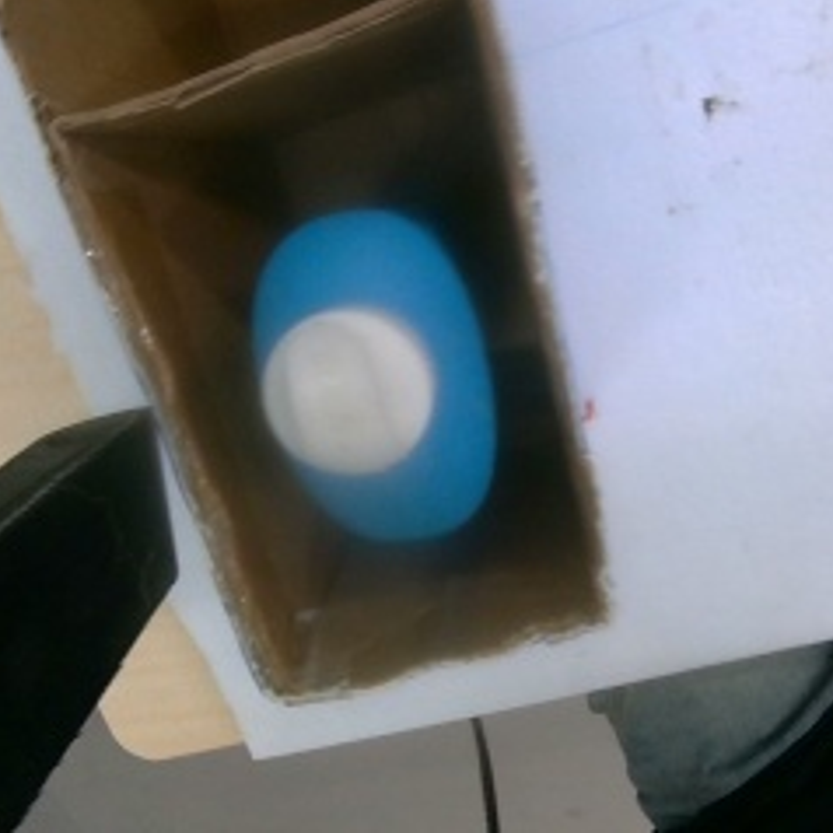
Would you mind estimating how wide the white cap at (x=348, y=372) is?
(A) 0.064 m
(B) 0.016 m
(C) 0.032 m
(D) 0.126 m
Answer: (C) 0.032 m
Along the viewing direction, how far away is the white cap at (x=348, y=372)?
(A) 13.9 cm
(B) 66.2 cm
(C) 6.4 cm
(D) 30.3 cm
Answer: (A) 13.9 cm
